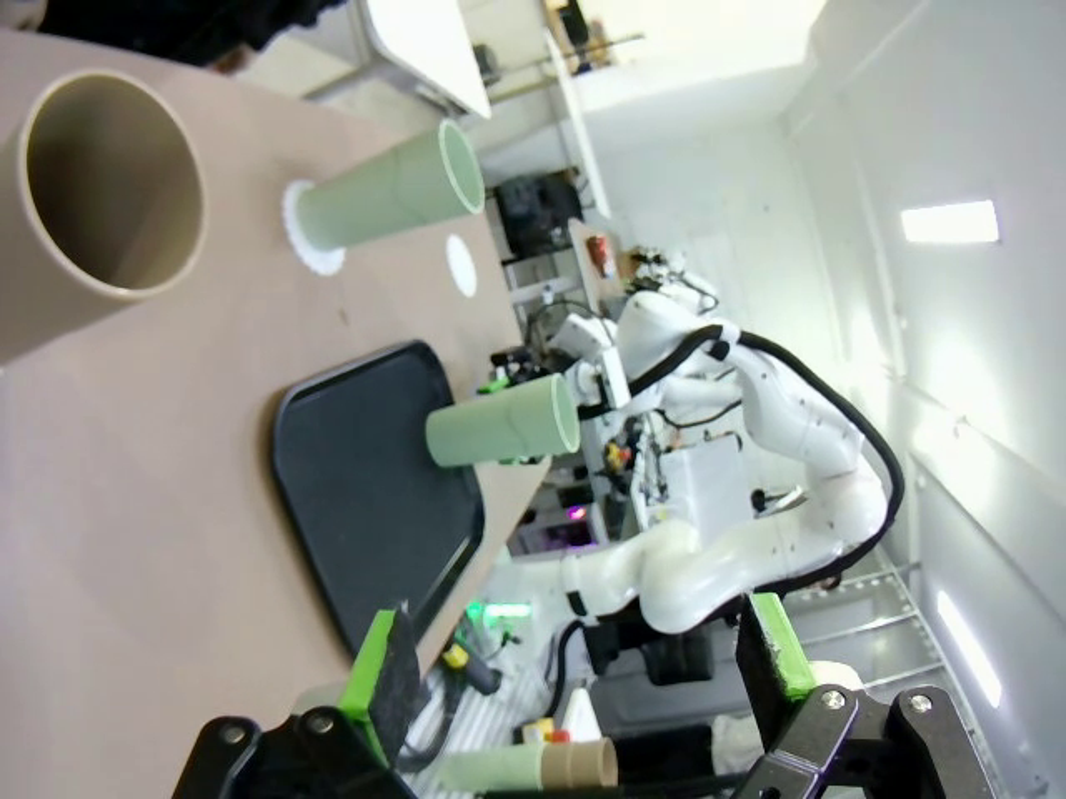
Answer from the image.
Tell me the distance from the viewpoint to the tan cup at (102, 183).
196 mm.

is the mint cup at (527, 420) over 130 mm wide
Return a boolean.
False

Need depth of the mint cup at (527, 420) from the camera.
634 mm.

